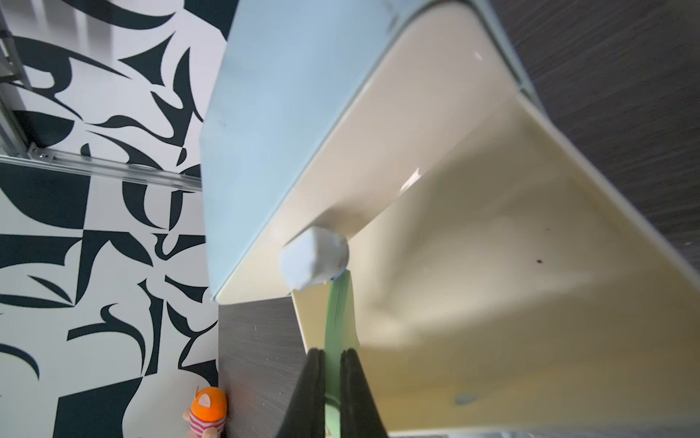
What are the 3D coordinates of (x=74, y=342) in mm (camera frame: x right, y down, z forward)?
(-564, 242, 523)

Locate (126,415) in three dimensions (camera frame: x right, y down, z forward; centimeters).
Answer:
(-47.3, 40.8, 54.9)

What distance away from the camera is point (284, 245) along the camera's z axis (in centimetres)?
11.1

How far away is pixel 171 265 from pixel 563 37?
824 millimetres

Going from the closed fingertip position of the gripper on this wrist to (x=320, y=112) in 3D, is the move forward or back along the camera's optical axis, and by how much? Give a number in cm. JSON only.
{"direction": "back", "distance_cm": 2.4}

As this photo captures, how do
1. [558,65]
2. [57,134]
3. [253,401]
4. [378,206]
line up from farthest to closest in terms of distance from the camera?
[57,134] > [253,401] > [558,65] > [378,206]

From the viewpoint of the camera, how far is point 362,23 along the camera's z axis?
0.058 m

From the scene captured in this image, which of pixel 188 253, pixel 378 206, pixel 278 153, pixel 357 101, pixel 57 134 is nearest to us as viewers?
pixel 357 101

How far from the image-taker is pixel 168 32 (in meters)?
0.359

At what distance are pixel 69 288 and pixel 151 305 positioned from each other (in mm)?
157

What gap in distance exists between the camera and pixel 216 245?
14.4 cm

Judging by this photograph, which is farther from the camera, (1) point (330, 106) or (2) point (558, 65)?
(2) point (558, 65)

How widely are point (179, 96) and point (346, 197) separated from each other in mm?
525

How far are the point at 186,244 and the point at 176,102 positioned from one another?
1.257 ft

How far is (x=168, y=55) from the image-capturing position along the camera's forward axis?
0.391 meters

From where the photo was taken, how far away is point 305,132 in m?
0.077

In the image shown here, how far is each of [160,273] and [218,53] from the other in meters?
0.539

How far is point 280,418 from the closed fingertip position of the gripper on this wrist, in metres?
0.389

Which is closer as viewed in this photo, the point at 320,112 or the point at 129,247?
the point at 320,112

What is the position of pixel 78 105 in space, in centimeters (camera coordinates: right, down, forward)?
(-48.7, -20.4, 46.1)

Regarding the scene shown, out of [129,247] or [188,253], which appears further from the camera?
[188,253]

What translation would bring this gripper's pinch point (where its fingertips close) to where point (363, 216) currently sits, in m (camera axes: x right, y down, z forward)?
(0.011, -0.053, 0.018)

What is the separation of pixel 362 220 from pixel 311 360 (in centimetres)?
5.9

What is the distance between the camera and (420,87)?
6.2 cm

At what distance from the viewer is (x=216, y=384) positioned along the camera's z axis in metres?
0.669

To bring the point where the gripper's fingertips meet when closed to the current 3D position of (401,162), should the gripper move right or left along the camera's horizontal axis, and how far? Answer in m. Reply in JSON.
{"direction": "right", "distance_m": 0.023}

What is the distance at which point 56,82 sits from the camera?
1.351 ft
